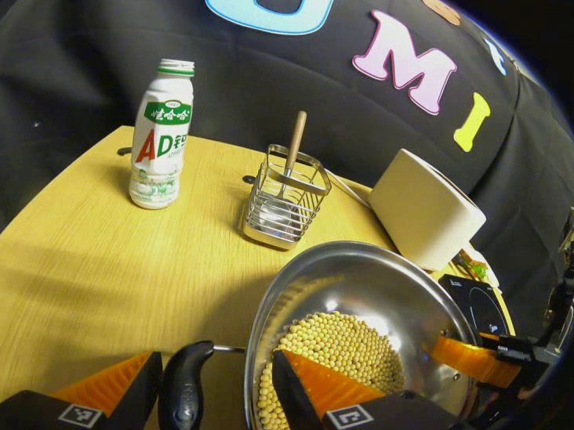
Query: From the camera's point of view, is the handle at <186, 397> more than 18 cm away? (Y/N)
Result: N.
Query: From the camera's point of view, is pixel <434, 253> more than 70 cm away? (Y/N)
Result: N.
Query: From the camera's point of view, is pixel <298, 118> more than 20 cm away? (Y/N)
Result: Y.
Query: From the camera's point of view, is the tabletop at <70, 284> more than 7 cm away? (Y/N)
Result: Y.
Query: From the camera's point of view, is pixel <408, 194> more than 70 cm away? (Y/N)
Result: N.
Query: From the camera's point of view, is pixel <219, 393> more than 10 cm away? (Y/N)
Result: Y.
